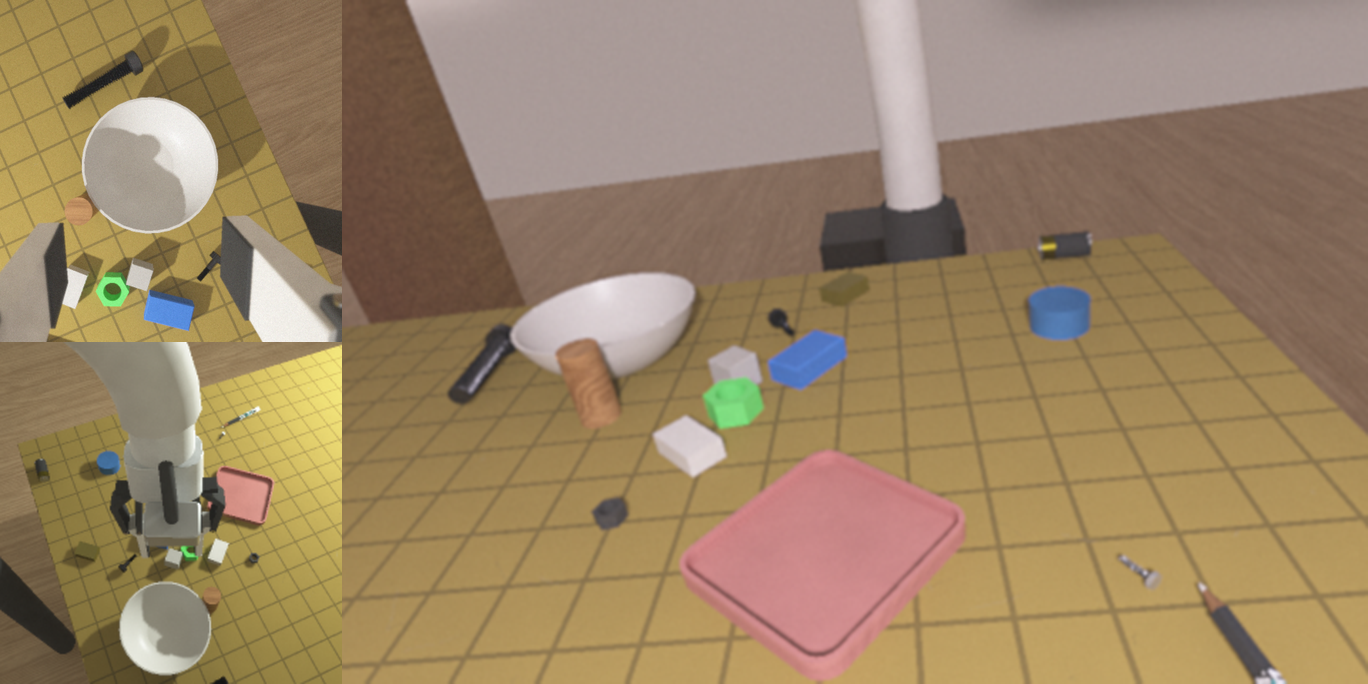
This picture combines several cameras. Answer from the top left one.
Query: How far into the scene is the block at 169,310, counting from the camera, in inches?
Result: About 16.3 inches.
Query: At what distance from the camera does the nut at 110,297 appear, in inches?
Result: About 16.3 inches.
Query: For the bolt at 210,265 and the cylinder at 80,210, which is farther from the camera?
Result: The bolt.
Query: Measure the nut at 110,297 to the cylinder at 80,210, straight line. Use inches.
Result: About 5.5 inches.
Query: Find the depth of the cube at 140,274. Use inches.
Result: About 15.8 inches.
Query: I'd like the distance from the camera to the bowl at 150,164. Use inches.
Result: About 16.8 inches.
